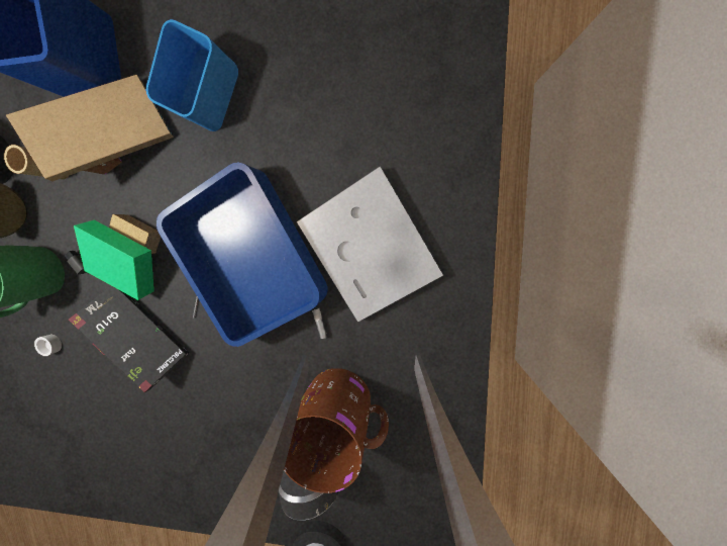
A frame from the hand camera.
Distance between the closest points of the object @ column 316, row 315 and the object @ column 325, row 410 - 0.050 metres
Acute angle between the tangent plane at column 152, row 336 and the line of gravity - 65 deg
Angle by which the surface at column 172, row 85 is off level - 90 deg
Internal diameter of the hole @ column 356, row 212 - 0.015 metres
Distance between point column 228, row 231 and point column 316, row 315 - 0.176 metres
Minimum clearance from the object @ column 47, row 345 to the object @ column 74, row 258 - 0.138 metres
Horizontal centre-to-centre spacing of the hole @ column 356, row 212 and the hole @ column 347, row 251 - 0.051 metres
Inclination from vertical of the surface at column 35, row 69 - 0 deg
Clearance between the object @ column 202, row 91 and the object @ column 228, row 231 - 0.067 metres
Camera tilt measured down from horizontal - 78 deg
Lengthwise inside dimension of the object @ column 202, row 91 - 0.087 metres
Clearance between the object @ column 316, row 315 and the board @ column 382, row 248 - 0.042 metres
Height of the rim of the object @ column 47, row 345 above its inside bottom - 0.011 metres
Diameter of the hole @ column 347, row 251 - 0.027 metres
